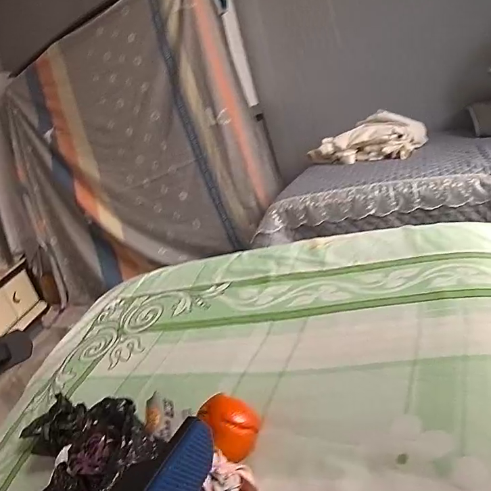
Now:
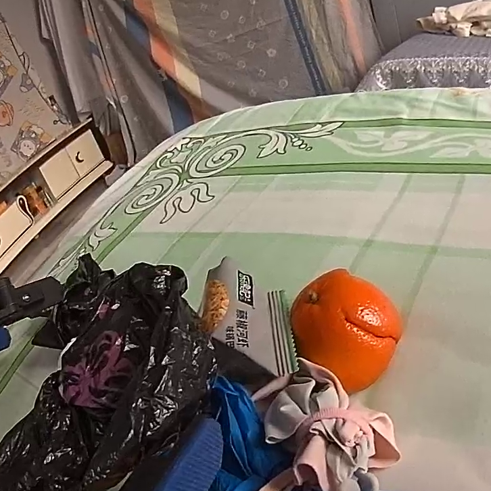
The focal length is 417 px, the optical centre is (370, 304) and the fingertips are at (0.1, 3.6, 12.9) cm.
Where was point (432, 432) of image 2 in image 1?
[278, 476]
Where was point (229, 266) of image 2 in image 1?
[158, 396]
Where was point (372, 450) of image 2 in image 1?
[238, 483]
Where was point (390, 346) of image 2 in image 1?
[252, 433]
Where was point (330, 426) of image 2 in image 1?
[213, 470]
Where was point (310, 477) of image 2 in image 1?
out of view
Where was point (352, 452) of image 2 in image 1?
[223, 481]
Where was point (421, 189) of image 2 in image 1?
[279, 332]
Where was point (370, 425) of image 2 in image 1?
[237, 472]
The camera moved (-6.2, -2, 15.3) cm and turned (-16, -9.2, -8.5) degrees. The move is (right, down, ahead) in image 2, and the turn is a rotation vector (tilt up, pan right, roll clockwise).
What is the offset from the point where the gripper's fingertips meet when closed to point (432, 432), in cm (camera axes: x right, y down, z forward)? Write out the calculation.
Match in image 1: (278, 476)
Lens distortion: too large to triangulate
Depth ~ 17.4 cm
Right of the camera ~ 2.7 cm
Down from the camera ~ 5.6 cm
Offset = (right, down, depth) - fingertips = (2.7, 5.6, 17.4) - (0.1, 3.6, 12.9) = (2.6, 2.0, 4.5) cm
If I closed now, would that point be between the fingertips? no
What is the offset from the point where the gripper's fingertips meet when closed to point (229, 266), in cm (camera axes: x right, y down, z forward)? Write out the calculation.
Match in image 1: (158, 396)
Lens distortion: too large to triangulate
Depth ~ 21.3 cm
Right of the camera ~ -7.5 cm
Down from the camera ~ -2.0 cm
Offset = (right, down, depth) - fingertips = (-7.5, -2.0, 21.3) - (0.1, 3.6, 12.9) = (-7.6, -5.6, 8.4) cm
If I closed now, would that point be between the fingertips? no
